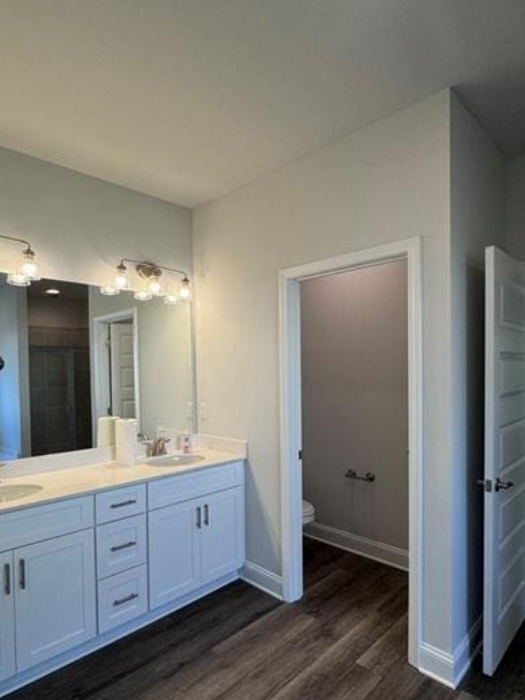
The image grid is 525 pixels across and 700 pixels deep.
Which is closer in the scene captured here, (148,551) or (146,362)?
(148,551)

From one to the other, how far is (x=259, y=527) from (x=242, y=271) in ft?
5.68

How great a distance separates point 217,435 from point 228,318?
33.7 inches

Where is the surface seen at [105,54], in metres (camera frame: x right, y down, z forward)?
(-0.63, -1.17, 1.81)

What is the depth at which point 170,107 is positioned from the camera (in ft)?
7.06

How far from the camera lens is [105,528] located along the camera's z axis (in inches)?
84.9

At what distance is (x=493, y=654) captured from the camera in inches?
77.7

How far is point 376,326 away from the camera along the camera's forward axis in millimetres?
3342

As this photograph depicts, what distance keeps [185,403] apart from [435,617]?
6.85 feet

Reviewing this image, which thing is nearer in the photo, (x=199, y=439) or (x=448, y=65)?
(x=448, y=65)

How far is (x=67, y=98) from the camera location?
6.77 feet

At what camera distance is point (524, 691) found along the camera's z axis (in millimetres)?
1890

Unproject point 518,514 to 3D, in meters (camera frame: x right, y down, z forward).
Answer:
(1.42, 0.93, 2.40)

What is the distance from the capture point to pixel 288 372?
266 centimetres

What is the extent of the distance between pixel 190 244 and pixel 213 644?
2679 mm

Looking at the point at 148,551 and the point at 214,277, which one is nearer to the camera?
the point at 148,551

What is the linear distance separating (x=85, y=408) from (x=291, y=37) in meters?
2.24

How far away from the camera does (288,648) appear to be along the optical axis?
2167 mm

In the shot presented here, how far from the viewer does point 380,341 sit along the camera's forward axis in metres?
3.31

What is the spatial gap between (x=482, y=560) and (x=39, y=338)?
9.32 ft

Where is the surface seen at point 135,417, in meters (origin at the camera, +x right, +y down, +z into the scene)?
(-0.90, 0.49, 3.00)

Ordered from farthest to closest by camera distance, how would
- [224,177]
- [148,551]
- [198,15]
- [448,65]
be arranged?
[224,177]
[148,551]
[448,65]
[198,15]

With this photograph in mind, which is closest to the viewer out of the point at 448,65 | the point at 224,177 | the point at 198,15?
the point at 198,15
